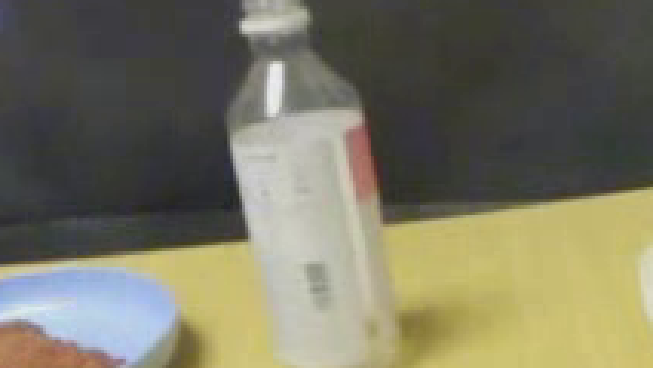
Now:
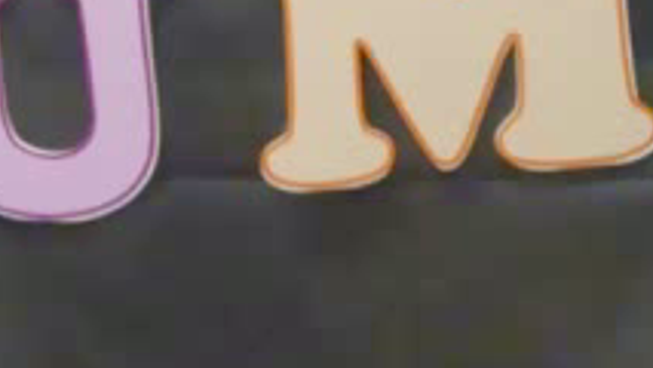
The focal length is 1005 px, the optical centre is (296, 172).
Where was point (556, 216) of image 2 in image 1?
out of view
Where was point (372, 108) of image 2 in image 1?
out of view
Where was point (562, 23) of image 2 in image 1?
out of view
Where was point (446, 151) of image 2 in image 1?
out of view
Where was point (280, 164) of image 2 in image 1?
out of view
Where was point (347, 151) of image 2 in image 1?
out of view
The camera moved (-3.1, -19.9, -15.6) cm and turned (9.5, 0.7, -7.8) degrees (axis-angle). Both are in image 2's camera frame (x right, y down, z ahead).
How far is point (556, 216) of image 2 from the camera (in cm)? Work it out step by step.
In image 1: out of view, so can't triangulate
Depth by eye: about 81.3 cm
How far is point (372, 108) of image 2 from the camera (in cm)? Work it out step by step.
In image 1: out of view, so can't triangulate
Depth by eye: about 84.6 cm
